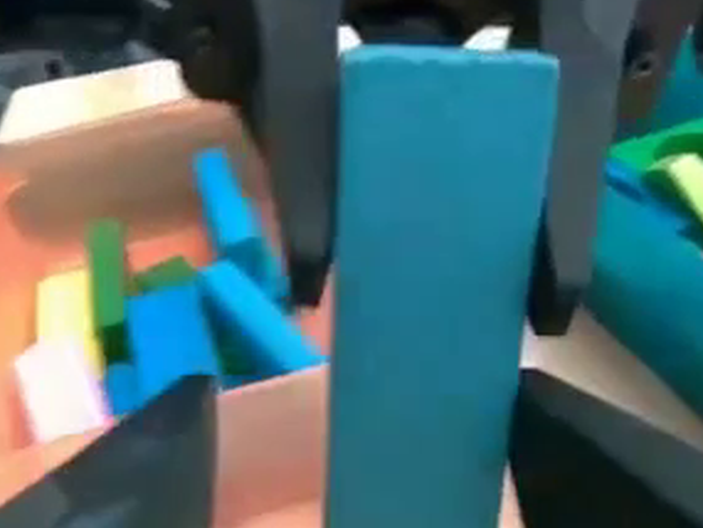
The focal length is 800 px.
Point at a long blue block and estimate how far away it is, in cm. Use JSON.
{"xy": [423, 312], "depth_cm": 10.0}
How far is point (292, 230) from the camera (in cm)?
10.9
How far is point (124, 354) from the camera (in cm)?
31.2
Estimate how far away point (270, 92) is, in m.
0.116
